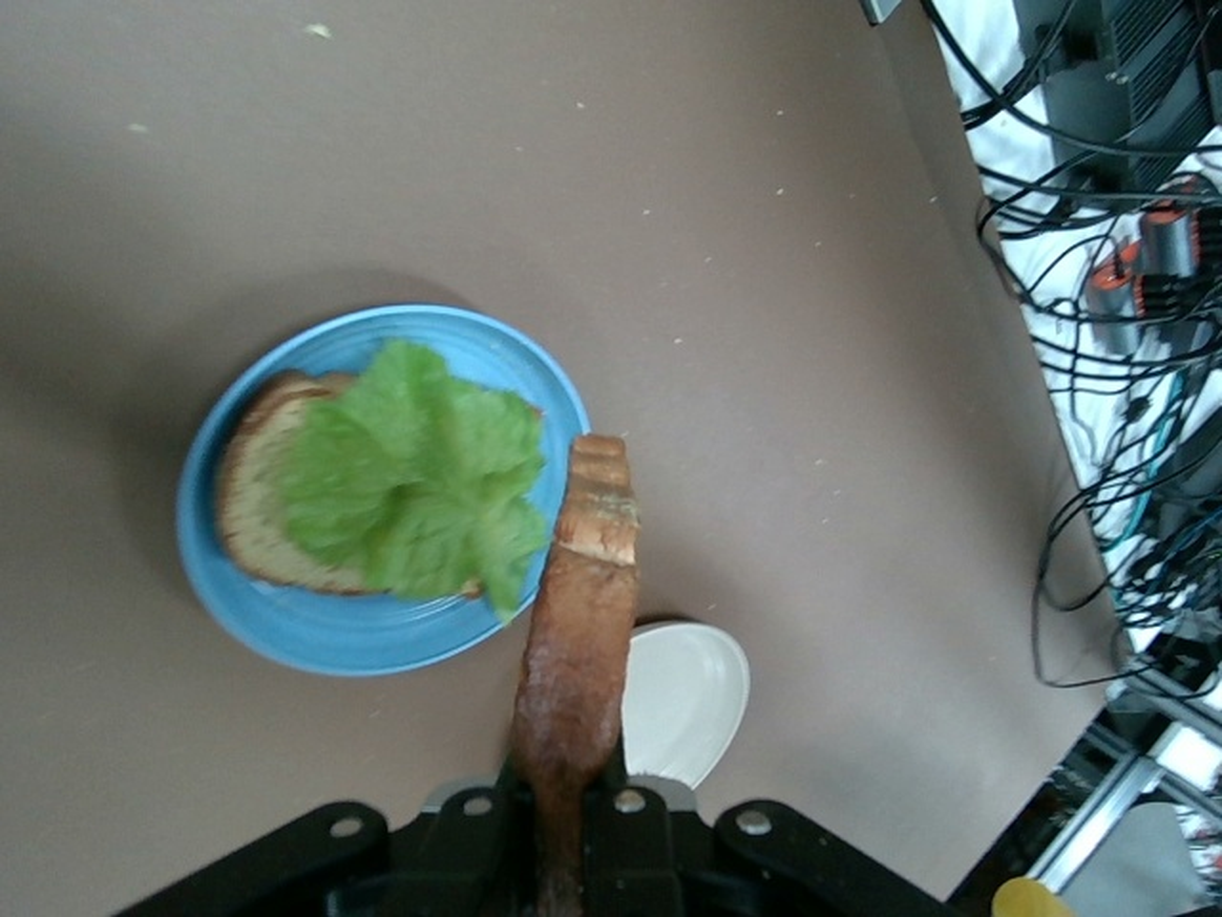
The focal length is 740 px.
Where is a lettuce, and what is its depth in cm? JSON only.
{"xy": [413, 469], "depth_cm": 34.2}
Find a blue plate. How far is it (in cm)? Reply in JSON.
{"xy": [333, 635], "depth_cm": 38.2}
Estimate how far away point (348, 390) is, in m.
0.312
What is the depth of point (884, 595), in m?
0.675
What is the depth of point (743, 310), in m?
0.451
